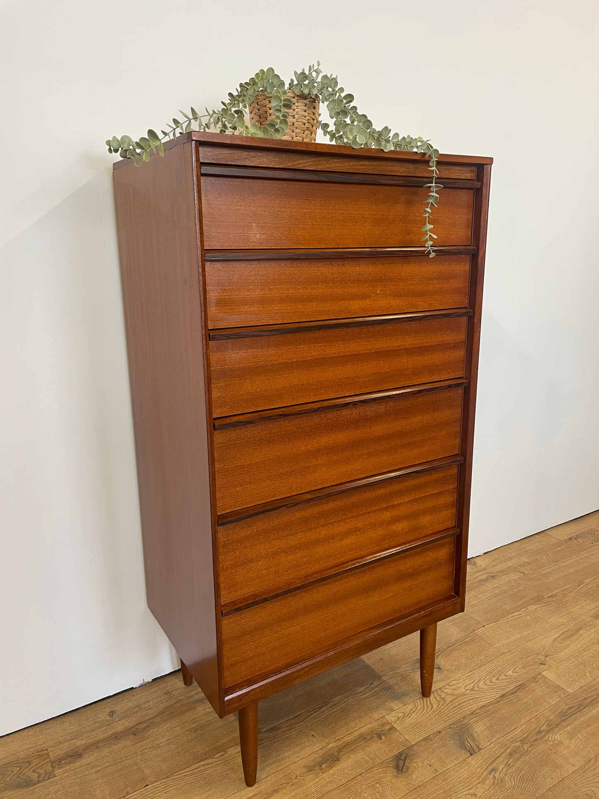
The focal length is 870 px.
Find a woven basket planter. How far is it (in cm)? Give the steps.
Position in the image: (296, 115)
Edge pixels: (248, 105), (317, 121)
Size in the image = sqrt((317 - 248)^2 + (121 - 105)^2) = 71 px
Physical size ≈ 12.8 cm
Depth = focal length * physical size / size in the image = 870 * 12.8 / 71 = 156.8 cm
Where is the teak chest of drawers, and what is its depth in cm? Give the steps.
Position in the image: (301, 402)
Edge pixels: (253, 780), (301, 148)
Size in the image = sqrt((301 - 253)^2 + (780 - 148)^2) = 634 px
Physical size ≈ 119.7 cm
Depth = focal length * physical size / size in the image = 870 * 119.7 / 634 = 164.3 cm
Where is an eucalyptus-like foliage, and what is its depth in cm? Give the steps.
Position in the image: (276, 126)
Edge pixels: (106, 141), (437, 150)
Size in the image = sqrt((437 - 106)^2 + (150 - 141)^2) = 331 px
Physical size ≈ 60.1 cm
Depth = focal length * physical size / size in the image = 870 * 60.1 / 331 = 158.0 cm
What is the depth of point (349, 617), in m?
1.78
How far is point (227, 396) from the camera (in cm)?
151.8
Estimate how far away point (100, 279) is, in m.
1.83
